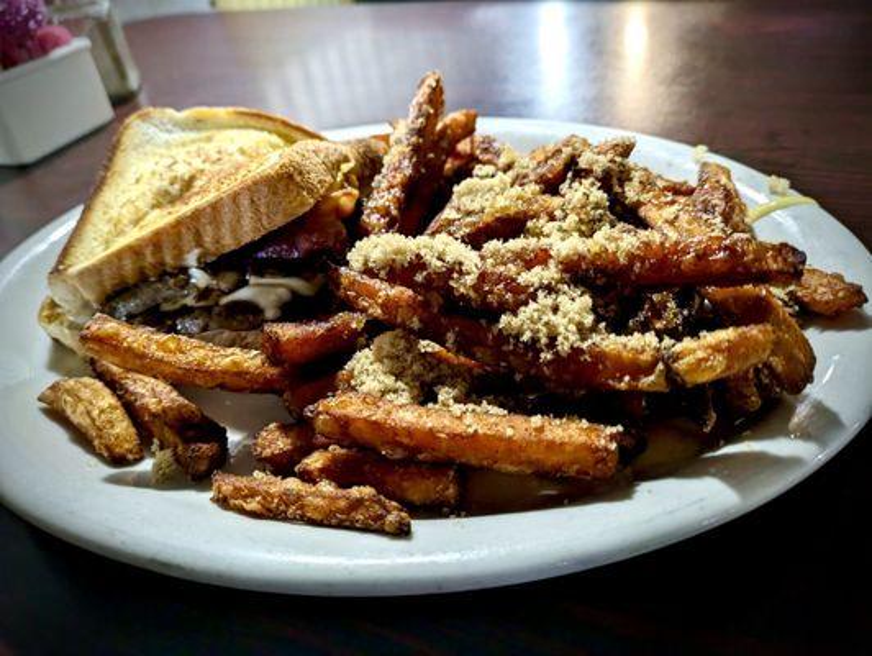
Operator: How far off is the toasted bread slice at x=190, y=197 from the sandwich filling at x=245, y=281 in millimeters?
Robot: roughly 32 mm
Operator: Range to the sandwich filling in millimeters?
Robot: roughly 293 mm
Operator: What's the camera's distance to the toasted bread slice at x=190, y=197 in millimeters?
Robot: roughly 304 mm
